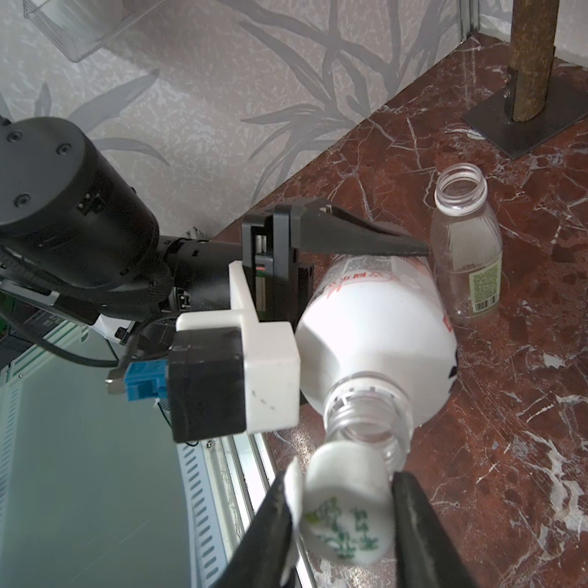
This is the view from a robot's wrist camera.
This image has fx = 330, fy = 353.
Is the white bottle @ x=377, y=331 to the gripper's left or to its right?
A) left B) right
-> B) right
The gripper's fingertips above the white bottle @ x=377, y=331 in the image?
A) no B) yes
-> A) no
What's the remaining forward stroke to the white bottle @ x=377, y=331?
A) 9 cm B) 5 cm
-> B) 5 cm
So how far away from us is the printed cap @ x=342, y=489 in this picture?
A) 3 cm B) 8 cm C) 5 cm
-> B) 8 cm
